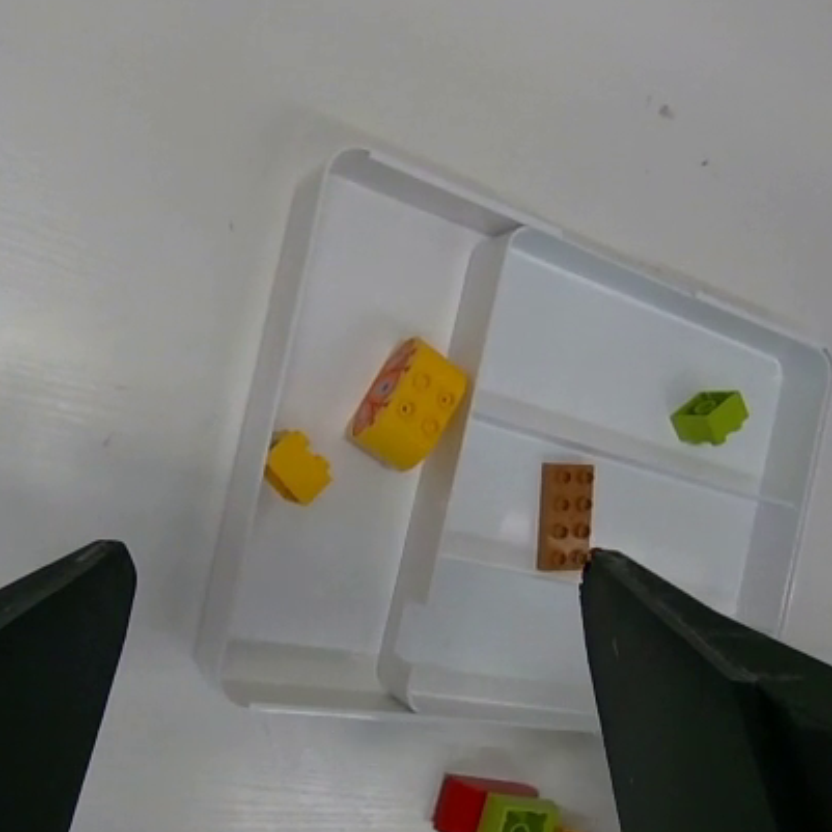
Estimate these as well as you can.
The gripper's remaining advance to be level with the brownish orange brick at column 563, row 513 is 0.205 m.
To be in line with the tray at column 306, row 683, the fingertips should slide 0.034 m to the left.
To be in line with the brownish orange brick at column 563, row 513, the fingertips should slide 0.112 m to the right.
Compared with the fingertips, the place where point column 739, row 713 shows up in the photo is lower.
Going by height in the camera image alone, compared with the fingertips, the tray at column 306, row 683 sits lower.
